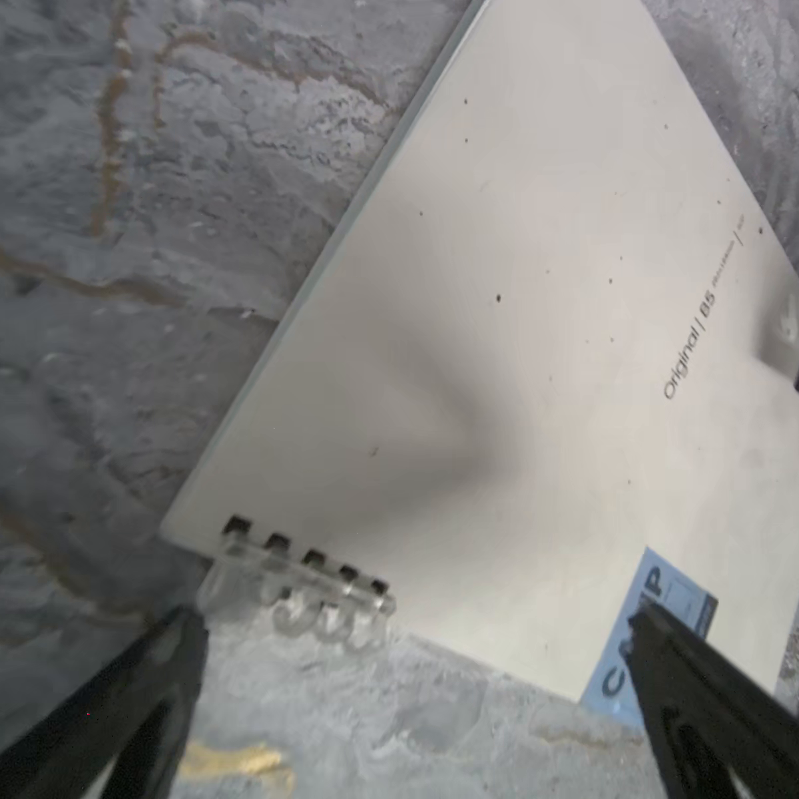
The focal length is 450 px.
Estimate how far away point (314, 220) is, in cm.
10.4
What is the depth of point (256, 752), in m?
0.110
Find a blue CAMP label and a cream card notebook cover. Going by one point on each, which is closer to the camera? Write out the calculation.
Blue CAMP label: pixel (659, 584), depth ≈ 17.5 cm
Cream card notebook cover: pixel (513, 409), depth ≈ 13.5 cm
Comparison: 13.5 < 17.5
Closer: cream card notebook cover
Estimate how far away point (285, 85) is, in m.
0.098
